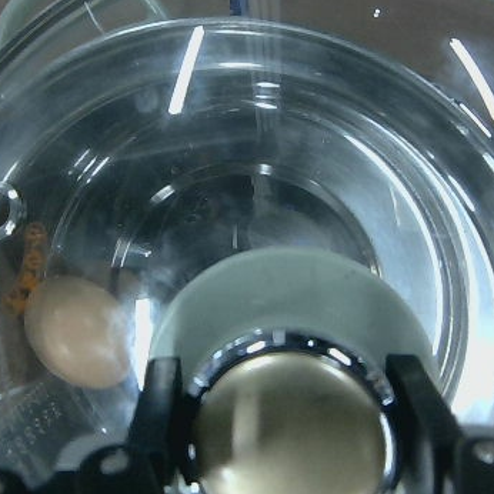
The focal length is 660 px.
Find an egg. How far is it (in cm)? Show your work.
Location: (76, 326)
Edges: (77, 277), (77, 384)
Size in pixels = 384 - 277 = 107 px
True size ≈ 3.9 cm
Distance from the camera = focal length × true size / size in pixels = 660 × 3.9 / 107 = 24.1 cm
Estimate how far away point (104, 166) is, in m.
0.246
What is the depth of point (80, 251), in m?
0.255
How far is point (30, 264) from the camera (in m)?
0.231
